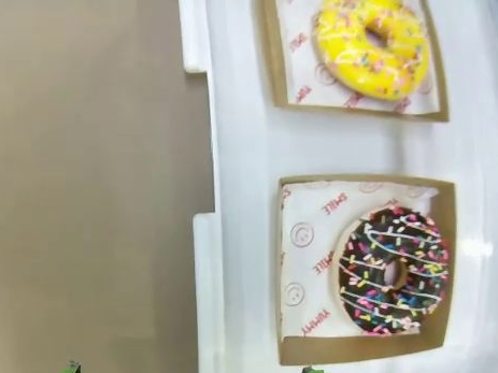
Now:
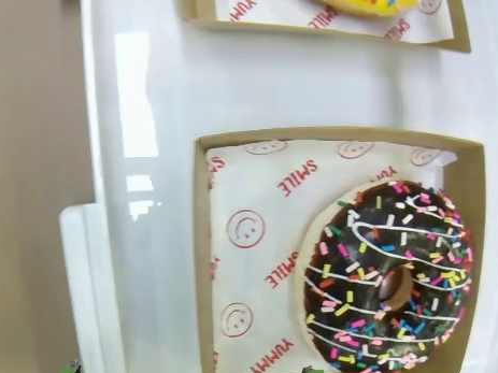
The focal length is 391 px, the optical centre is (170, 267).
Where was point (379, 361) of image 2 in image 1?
[386, 320]
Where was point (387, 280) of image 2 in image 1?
[391, 270]
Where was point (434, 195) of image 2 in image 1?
[419, 215]
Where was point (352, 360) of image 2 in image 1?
[368, 318]
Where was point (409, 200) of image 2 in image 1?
[402, 218]
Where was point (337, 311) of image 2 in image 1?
[358, 284]
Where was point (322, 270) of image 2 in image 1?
[349, 258]
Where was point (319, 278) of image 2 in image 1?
[348, 264]
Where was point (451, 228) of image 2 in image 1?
[430, 236]
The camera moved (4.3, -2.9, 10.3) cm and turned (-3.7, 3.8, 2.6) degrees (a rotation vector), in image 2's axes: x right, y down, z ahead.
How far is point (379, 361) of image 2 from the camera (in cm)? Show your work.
Match in image 1: (386, 320)
Lens distortion: too large to triangulate
Depth ≈ 15.7 cm
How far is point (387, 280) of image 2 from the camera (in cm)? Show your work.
Match in image 1: (391, 270)
Lens distortion: too large to triangulate
Depth ≈ 16.4 cm
